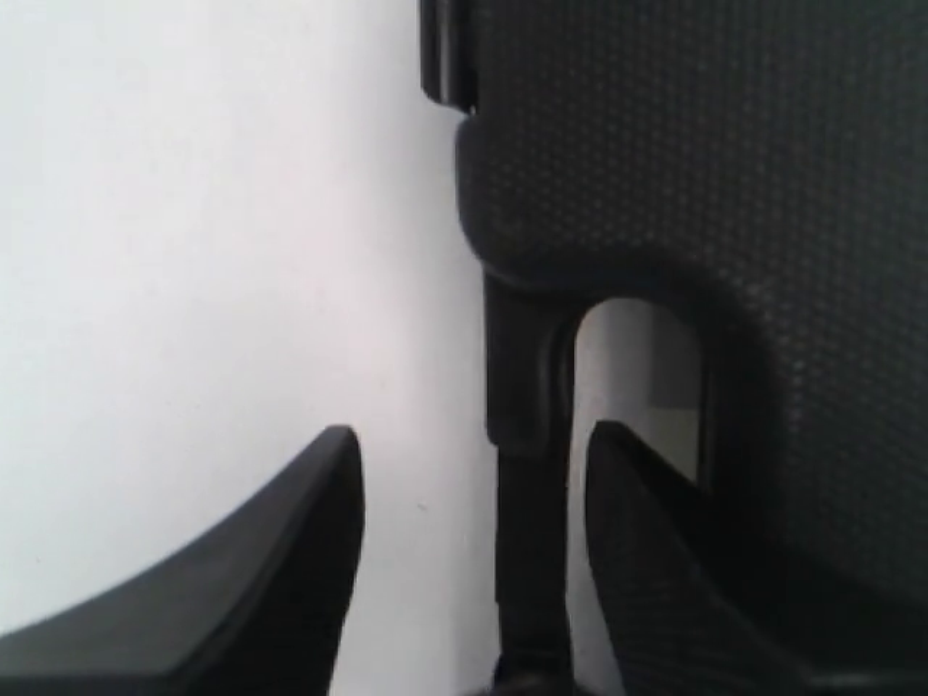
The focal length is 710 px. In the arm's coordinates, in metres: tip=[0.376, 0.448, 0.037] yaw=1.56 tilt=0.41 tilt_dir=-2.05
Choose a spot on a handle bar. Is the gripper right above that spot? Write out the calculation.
Handle bar: at (528, 392)
Going straight down, the gripper lands at: (538, 436)
Error right in the picture ≈ 0.009 m
Error up in the picture ≈ 0.023 m
Picture right, in the arm's axes = (cos(yaw), sin(yaw)) = (cos(1.56), sin(1.56)) = (0.011, 1.000)
Picture up, in the arm's axes = (-sin(yaw), cos(yaw)) = (-1.000, 0.011)
Move = error right × picture right + error up × picture up = 0.009 × (0.011, 1.000) + 0.023 × (-1.000, 0.011) = (-0.023, 0.009) m
Target = tip + move = (0.376, 0.448) + (-0.023, 0.009) = (0.353, 0.457) m
Length of the move = √((-0.023)² + 0.009²) = 0.025 m
Lined up (within 0.02 m)? 0.025 ≥ 0.02, so no
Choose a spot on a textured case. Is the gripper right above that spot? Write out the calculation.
Textured case: at (695, 147)
Going straight down, the gripper lands at: (538, 436)
Error right in the picture ≈ 0.032 m
Error up in the picture ≈ 0.060 m
Picture right, in the arm's axes = (cos(yaw), sin(yaw)) = (cos(1.56), sin(1.56)) = (0.011, 1.000)
Picture up, in the arm's axes = (-sin(yaw), cos(yaw)) = (-1.000, 0.011)
Move = error right × picture right + error up × picture up = 0.032 × (0.011, 1.000) + 0.060 × (-1.000, 0.011) = (-0.060, 0.033) m
Target = tip + move = (0.376, 0.448) + (-0.060, 0.033) = (0.316, 0.481) m
Length of the move = √((-0.060)² + 0.033²) = 0.068 m
Lined up (within 0.02 m)? 0.068 ≥ 0.02, so no
